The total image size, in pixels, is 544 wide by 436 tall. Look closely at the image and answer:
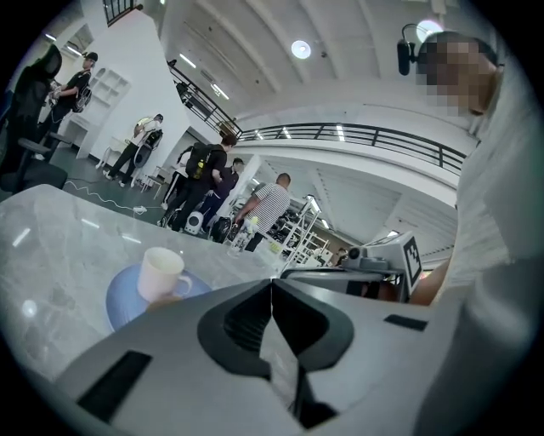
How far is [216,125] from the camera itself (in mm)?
4365

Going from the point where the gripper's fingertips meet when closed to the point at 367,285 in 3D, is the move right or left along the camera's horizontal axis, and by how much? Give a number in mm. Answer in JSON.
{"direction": "right", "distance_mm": 89}

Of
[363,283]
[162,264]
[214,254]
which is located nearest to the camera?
[363,283]

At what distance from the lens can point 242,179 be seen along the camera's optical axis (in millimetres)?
3367

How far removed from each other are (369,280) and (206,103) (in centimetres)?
622.1

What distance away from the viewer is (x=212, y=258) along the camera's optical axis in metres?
0.511

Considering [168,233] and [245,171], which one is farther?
[245,171]

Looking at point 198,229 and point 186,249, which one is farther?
point 198,229

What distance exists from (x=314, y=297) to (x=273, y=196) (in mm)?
1514

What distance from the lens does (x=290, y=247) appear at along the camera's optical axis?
2.343 metres

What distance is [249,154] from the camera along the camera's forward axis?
3.724 m

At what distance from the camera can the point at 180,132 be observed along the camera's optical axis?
2.556 metres

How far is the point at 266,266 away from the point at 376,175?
201.8 centimetres

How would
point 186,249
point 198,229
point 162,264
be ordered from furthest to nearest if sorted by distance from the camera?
point 198,229
point 186,249
point 162,264

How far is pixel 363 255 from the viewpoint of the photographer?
15.2cm

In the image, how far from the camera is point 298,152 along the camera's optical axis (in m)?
2.555

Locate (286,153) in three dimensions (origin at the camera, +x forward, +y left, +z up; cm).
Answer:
(275.9, -34.3, 144.1)

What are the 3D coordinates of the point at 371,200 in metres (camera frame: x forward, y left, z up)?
(2.526, -2.323, 0.368)

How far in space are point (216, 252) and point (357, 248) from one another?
1.940 feet

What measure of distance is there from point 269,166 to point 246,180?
1325 millimetres

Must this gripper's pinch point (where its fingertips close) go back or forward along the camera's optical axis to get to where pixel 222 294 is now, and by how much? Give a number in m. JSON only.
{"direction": "back", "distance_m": 0.032}

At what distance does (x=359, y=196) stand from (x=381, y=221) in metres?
1.121

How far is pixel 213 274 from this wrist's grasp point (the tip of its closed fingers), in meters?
0.406

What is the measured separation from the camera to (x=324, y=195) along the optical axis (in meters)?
3.646

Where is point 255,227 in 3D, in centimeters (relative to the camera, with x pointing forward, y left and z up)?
(62.6, 7.8, -5.7)

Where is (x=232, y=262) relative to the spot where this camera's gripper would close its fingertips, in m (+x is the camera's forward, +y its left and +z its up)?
(0.477, 0.195, -0.172)

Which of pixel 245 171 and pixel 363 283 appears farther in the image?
pixel 245 171
